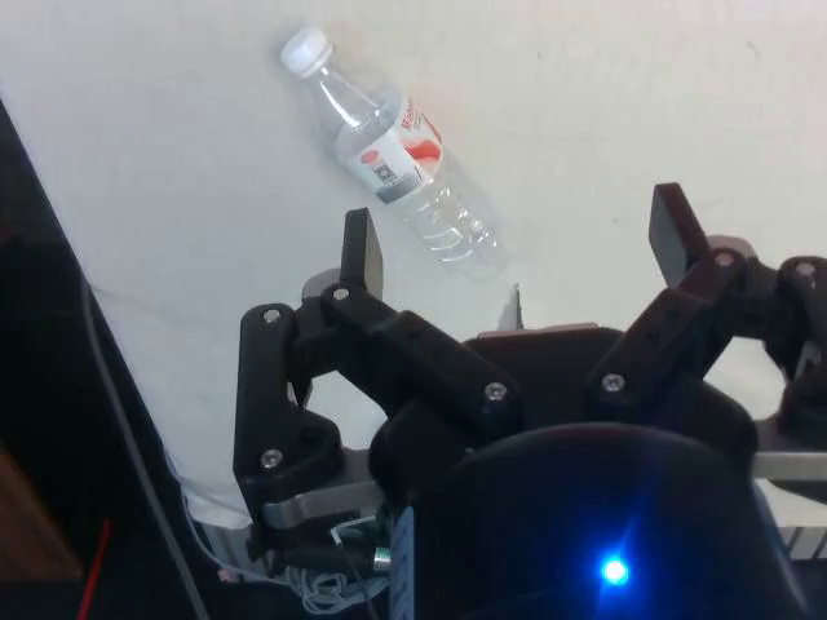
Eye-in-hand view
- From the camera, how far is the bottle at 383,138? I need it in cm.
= 52.4
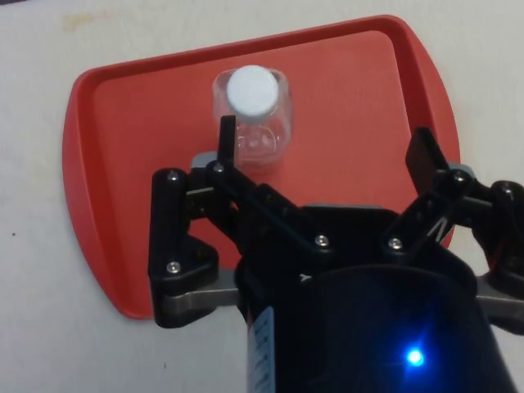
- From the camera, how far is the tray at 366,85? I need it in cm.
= 53.2
